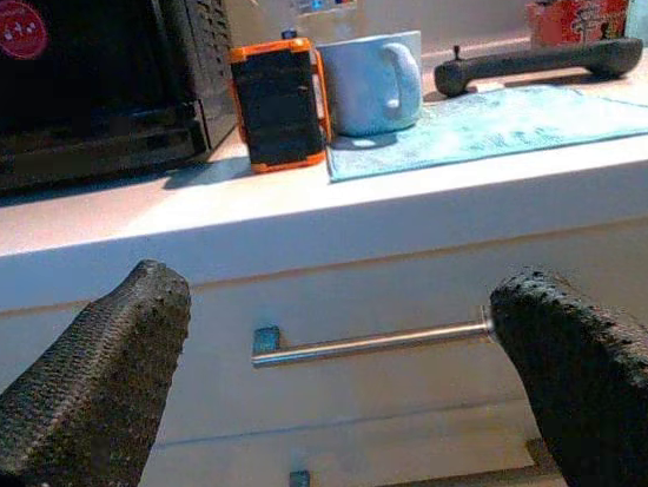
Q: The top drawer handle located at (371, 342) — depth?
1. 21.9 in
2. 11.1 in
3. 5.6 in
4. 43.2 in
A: 2.
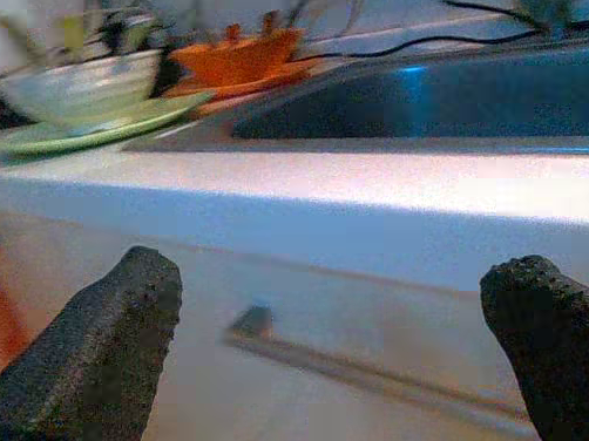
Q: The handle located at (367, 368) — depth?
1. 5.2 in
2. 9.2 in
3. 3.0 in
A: 2.
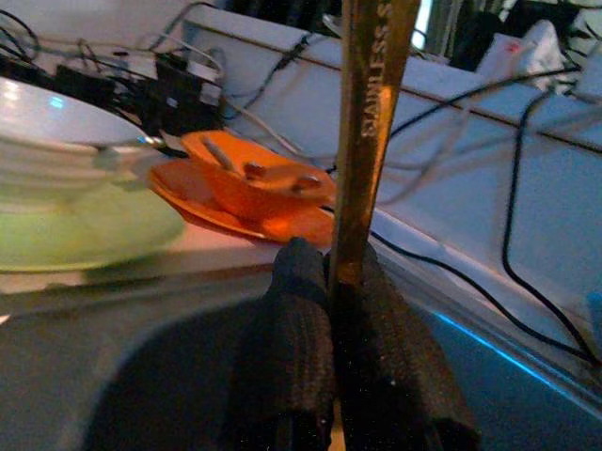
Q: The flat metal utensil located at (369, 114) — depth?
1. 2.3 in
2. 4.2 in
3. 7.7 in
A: 1.
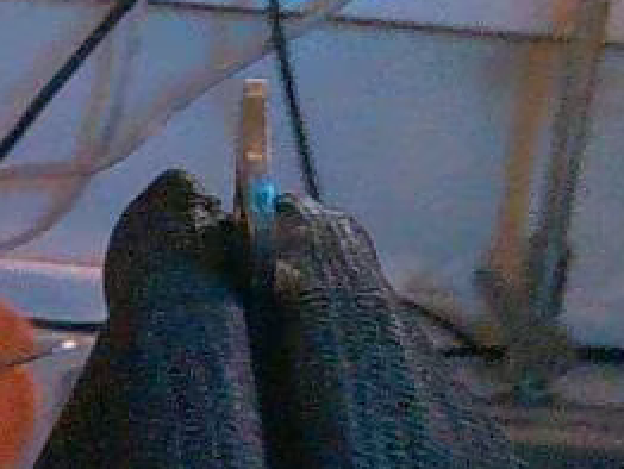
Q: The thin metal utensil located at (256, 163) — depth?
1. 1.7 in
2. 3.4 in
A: 2.
